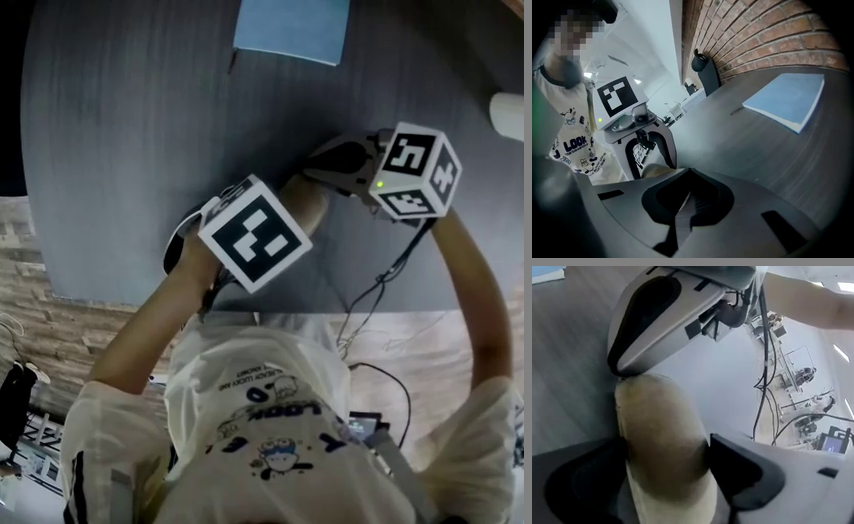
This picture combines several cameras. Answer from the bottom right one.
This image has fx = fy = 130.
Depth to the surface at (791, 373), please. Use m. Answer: 3.756 meters.
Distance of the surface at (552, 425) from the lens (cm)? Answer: 7.2 centimeters.
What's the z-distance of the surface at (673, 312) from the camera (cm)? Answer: 8.0 centimeters.
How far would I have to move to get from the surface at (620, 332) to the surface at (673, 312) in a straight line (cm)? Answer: 4.7 centimeters.
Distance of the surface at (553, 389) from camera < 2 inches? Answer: No.
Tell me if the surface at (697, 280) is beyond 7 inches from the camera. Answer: No.
